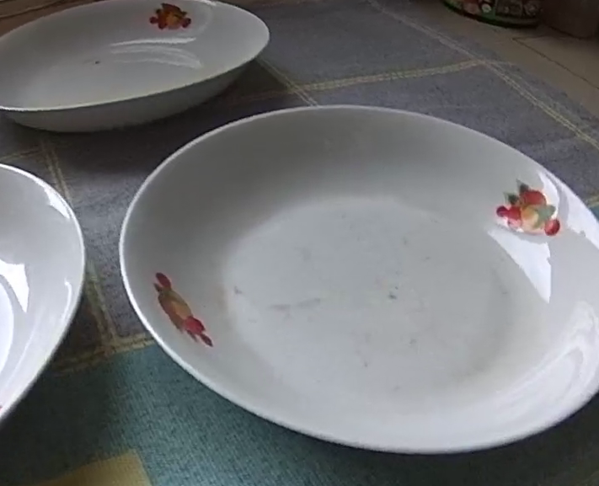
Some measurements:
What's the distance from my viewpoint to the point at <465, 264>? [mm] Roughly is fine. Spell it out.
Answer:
Two hundred forty millimetres
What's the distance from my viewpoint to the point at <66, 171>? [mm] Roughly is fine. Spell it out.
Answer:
Two hundred ninety-one millimetres
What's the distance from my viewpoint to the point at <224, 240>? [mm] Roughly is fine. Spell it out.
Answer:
Two hundred thirty-nine millimetres
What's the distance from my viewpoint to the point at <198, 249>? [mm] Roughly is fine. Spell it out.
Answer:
Two hundred twenty-nine millimetres
